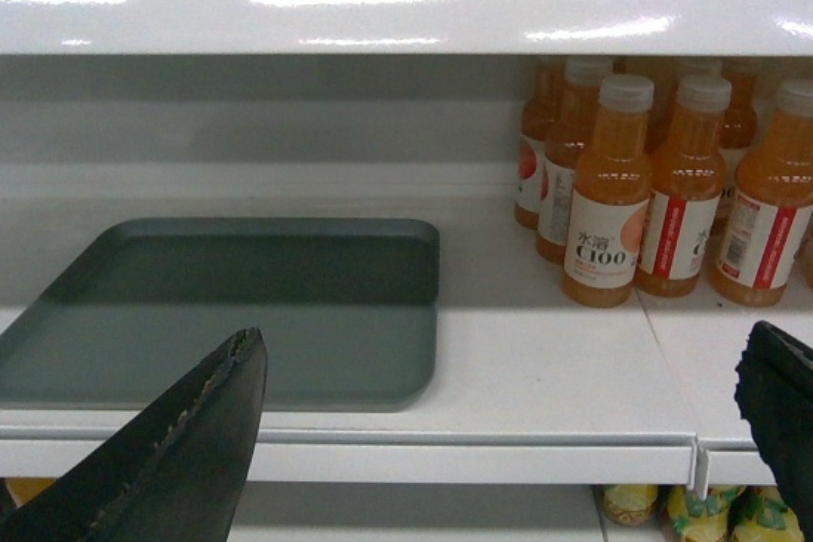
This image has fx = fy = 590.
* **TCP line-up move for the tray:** left: 8 cm, down: 26 cm
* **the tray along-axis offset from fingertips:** 27 cm
